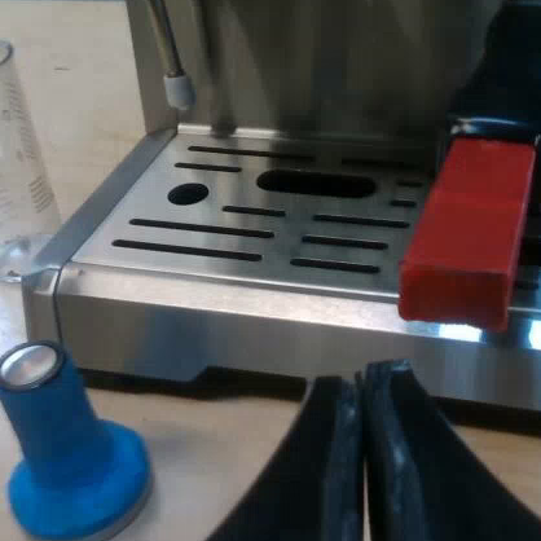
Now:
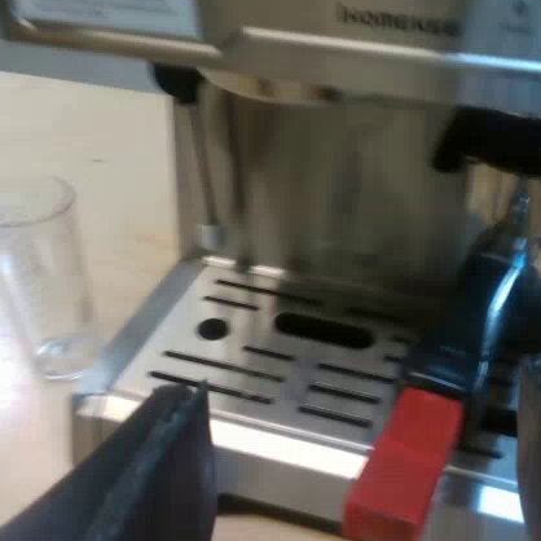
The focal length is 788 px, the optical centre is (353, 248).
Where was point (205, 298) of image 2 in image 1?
[176, 165]
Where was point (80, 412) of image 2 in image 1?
[38, 291]
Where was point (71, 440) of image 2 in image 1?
[30, 324]
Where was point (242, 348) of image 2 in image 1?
[222, 209]
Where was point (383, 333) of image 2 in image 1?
[388, 179]
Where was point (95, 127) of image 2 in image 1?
[54, 39]
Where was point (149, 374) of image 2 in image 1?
[115, 243]
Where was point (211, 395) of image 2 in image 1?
[188, 258]
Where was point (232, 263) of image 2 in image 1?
[206, 129]
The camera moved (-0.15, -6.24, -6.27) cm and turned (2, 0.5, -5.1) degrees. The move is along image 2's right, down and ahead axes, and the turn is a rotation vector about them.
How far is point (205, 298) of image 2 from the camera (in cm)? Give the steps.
Match in image 1: (176, 165)
Lens distortion: small
Without the rotation = (176, 165) rotated by (-2, -0.5, 5.1) degrees = (176, 177)
Disparity in y = 177 - 298 = -121 px
Pixels from centre = 177 - 248 = -71 px
Depth = (focal length × move down - pixels from centre × move ahead) / disparity = (788 × (-6.24) - (-71) × (-6.27)) / (-121) = (-4917.12 - 445.17) / (-121) = -5362.29 / (-121) = 44.3 cm
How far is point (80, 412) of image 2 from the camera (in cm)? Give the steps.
Match in image 1: (38, 291)
Lens distortion: small
Without the rotation = (38, 291) rotated by (-2, -0.5, 5.1) degrees = (26, 290)
Disparity in y = 290 - 412 = -122 px
Pixels from centre = 290 - 248 = 42 px
Depth = (focal length × move down - pixels from centre × move ahead) / disparity = (788 × (-6.24) - 42 × (-6.27)) / (-122) = (-4917.12 - (-263.34)) / (-122) = -4653.78 / (-122) = 38.1 cm
